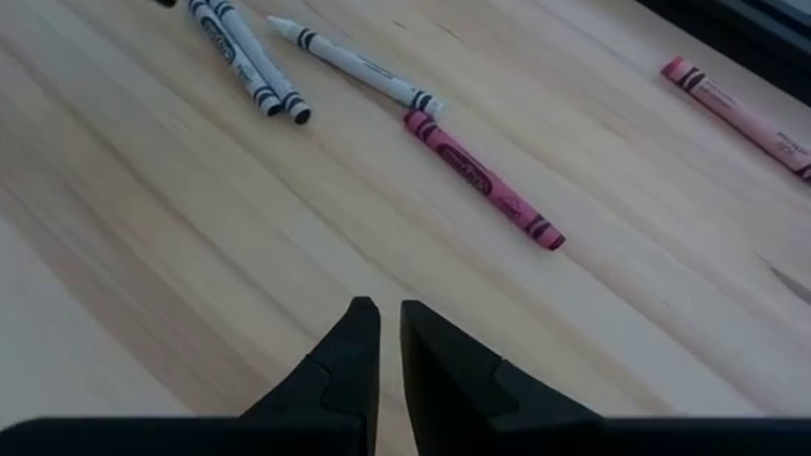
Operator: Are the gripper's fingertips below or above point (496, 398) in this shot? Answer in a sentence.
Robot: In the shot, the gripper's fingertips are above point (496, 398).
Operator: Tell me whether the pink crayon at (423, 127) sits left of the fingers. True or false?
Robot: false
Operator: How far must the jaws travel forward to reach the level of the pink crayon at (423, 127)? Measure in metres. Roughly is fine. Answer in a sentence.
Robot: The approach depth from the fingertips to the pink crayon at (423, 127) is about 0.11 m.
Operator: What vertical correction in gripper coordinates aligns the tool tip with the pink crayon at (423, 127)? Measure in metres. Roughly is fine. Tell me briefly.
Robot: Move 0.03 m up.
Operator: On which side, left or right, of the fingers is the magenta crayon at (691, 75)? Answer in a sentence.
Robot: To line up with the magenta crayon at (691, 75), the gripper must shift right.
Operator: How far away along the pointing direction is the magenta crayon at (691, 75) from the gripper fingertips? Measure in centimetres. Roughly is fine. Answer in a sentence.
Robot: Ignoring sideways offset, the magenta crayon at (691, 75) is ahead of the fingertips along the tool axis by 13 cm.
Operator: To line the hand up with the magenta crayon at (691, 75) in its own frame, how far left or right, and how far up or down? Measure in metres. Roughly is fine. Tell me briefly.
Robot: The gripper should go 0.14 m right and 0.05 m up.
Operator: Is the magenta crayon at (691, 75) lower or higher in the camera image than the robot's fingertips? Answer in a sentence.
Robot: In the camera image, the magenta crayon at (691, 75) appears higher than the robot's fingertips.
